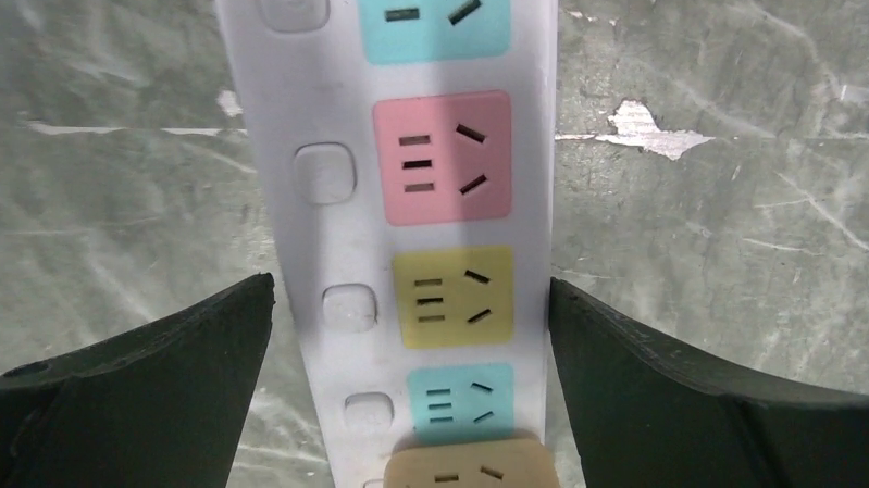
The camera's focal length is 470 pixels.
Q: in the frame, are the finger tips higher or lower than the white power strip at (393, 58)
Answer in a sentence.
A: In the frame, the finger tips appear lower than the white power strip at (393, 58).
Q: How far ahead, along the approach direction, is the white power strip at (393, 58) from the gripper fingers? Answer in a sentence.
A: The forward distance from the fingertips along the approach axis to the white power strip at (393, 58) is 0.7 in.
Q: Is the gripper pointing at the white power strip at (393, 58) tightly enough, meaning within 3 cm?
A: no
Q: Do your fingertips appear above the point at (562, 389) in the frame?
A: Yes.
